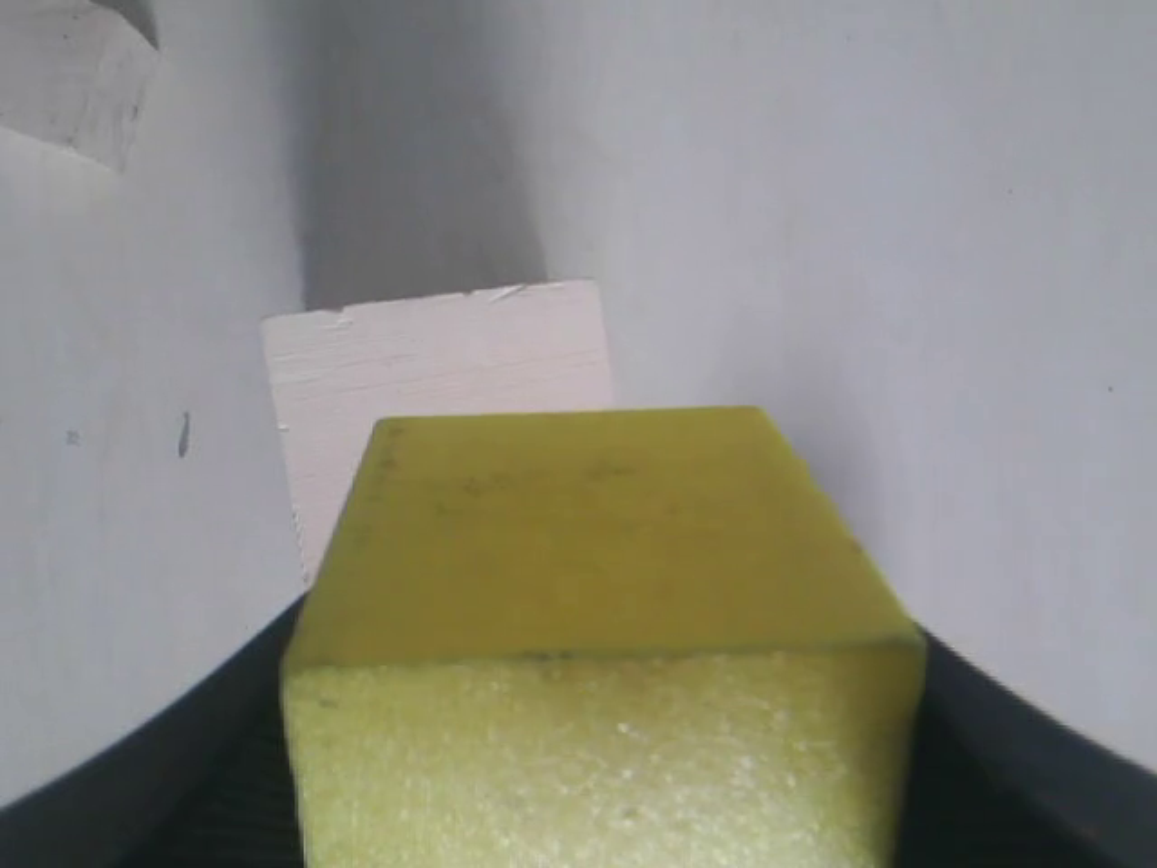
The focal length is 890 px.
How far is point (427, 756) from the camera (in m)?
0.077
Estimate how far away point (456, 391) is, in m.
0.213
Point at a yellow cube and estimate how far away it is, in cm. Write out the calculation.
Location: (601, 641)
Opposite edges: (295, 638), (919, 638)
Apparent span = 919 - 295 = 624 px
True span ≈ 5.5 cm
Distance = focal length · true span / apparent span = 890 · 5.5 / 624 = 7.8 cm
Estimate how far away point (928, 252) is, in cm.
32.2
